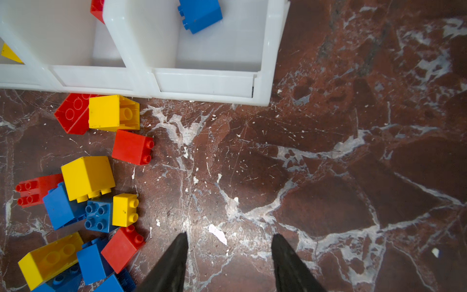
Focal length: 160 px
1. Going by the picture alone, is the blue brick located at (x=98, y=222) up or down from the blue lego located at (x=202, y=12)? Choose one.
A: up
B: down
B
2. The blue brick located at (x=98, y=222) is fixed in place; which horizontal direction should the blue lego located at (x=202, y=12) be shifted to reach it?
A: right
B: left
B
3. So if the arm pushes the gripper 10 cm forward, do the fingertips end up past the blue brick located at (x=98, y=222) or not?
A: No
B: Yes
B
4. Say the robot moves its gripper 20 cm forward in the direction it's pointing. Would the fingertips end up past where they'd be level with the blue lego located at (x=202, y=12)?
A: No
B: Yes
B
